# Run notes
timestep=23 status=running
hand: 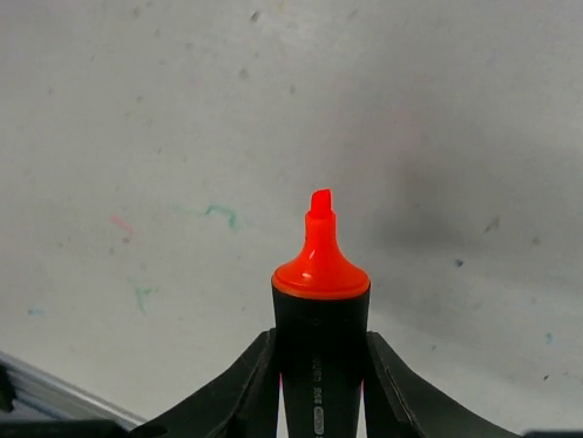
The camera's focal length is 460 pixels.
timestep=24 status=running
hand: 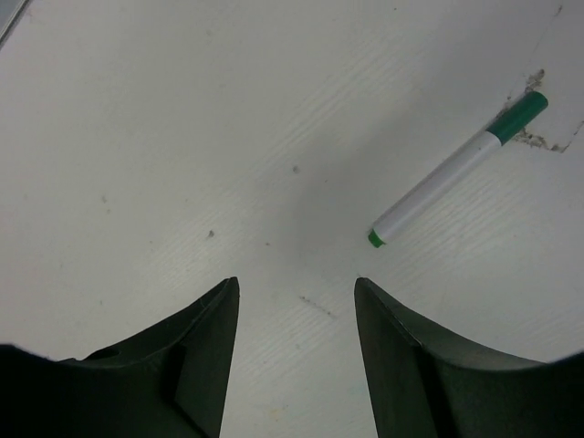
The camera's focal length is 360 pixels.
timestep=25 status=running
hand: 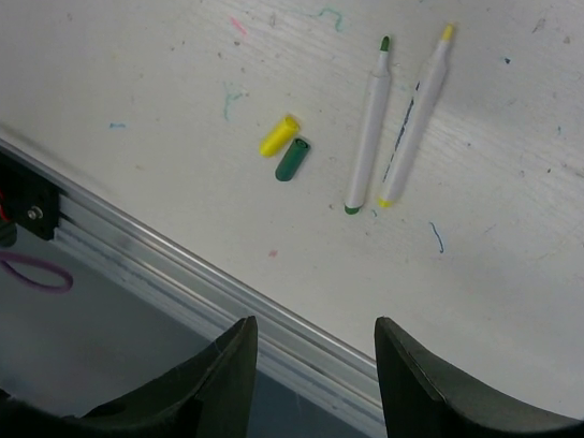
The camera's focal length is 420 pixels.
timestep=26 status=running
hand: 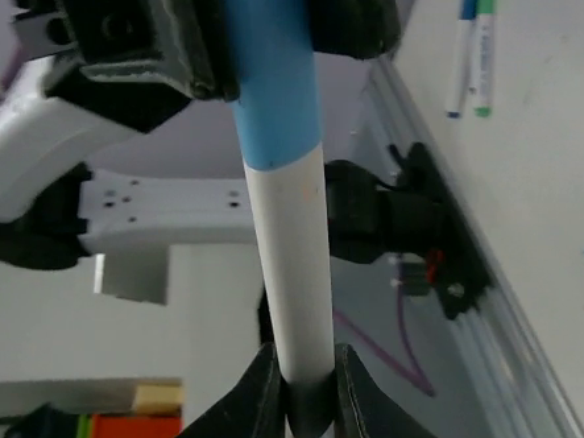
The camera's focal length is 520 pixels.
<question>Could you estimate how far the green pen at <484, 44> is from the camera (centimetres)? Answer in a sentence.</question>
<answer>Looking through the camera, the green pen at <484, 44> is about 46.4 cm away.</answer>
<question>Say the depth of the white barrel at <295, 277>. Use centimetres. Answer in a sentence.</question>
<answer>The distance from the camera to the white barrel at <295, 277> is 9.8 cm.</answer>
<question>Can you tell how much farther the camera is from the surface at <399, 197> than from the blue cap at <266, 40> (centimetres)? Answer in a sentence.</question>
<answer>The surface at <399, 197> sits deeper in the scene than the blue cap at <266, 40>, by 43.6 cm.</answer>
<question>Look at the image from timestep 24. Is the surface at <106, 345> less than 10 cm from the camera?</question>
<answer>No.</answer>
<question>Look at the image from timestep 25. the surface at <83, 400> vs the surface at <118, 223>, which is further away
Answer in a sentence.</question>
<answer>Comparing the surface at <83, 400> with the surface at <118, 223>, the object at greater depth is the surface at <83, 400>.</answer>
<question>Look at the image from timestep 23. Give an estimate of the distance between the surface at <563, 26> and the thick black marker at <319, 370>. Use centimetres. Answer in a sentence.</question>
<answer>The Euclidean distance from the surface at <563, 26> to the thick black marker at <319, 370> measures 11.2 cm.</answer>
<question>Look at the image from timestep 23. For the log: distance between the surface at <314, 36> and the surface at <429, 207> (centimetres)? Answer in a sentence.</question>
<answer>From the surface at <314, 36> to the surface at <429, 207> it is 6.6 cm.</answer>
